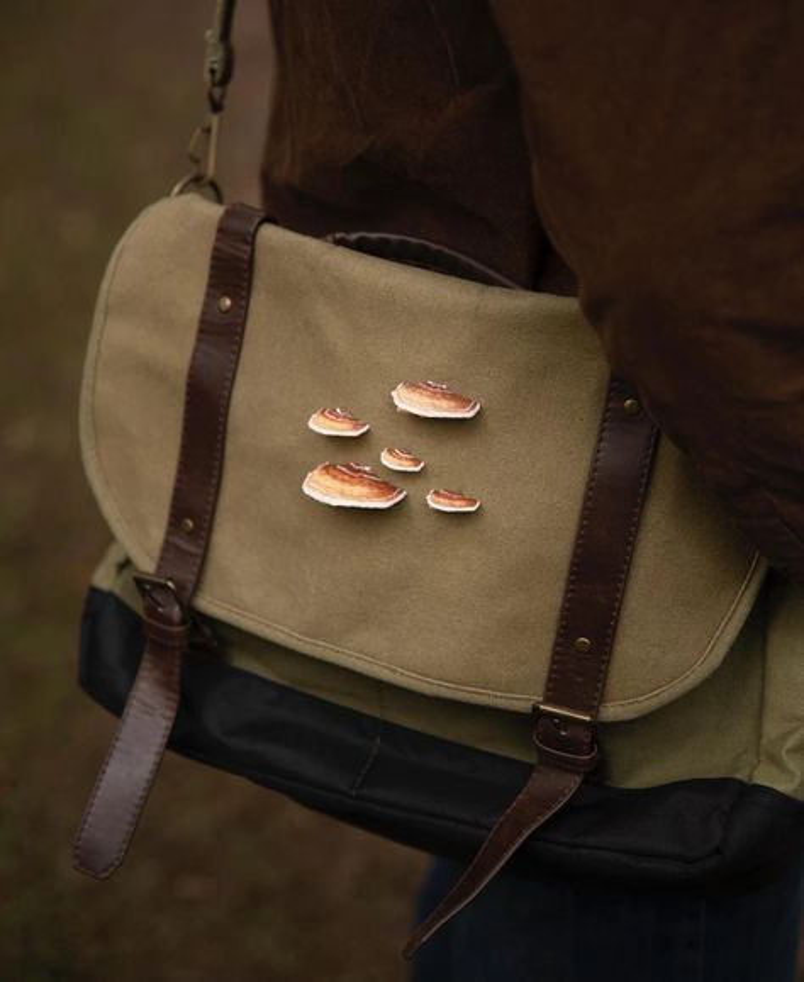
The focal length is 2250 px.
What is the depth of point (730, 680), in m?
1.074
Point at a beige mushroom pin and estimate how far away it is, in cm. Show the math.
Position in the image: (350, 487)
Edge pixels: (304, 479), (404, 496)
Apparent size = √((404 - 304)² + (496 - 479)²) = 101 px
Actual size ≈ 5.0 cm
Distance = focal length × actual size / apparent size = 2250 × 5.0 / 101 = 111.4 cm
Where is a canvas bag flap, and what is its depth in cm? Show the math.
Position in the image: (402, 552)
Edge pixels: (97, 312), (728, 643)
Apparent size = √((728 - 97)² + (643 - 312)²) = 713 px
Actual size ≈ 35.1 cm
Distance = focal length × actual size / apparent size = 2250 × 35.1 / 713 = 110.8 cm
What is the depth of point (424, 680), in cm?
110.6
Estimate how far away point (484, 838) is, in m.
1.102
